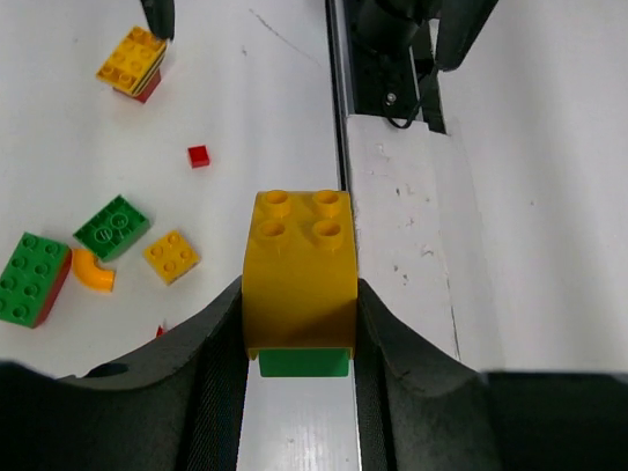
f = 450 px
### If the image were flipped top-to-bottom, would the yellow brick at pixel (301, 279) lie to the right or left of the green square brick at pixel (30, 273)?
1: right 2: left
1: right

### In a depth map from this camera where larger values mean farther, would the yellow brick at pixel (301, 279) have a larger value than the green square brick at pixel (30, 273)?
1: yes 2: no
2: no

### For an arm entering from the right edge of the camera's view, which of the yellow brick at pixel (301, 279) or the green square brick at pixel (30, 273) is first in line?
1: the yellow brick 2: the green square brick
1: the yellow brick

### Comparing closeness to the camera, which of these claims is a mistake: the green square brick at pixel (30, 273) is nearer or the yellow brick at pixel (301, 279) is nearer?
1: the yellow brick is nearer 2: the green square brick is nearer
2: the green square brick is nearer

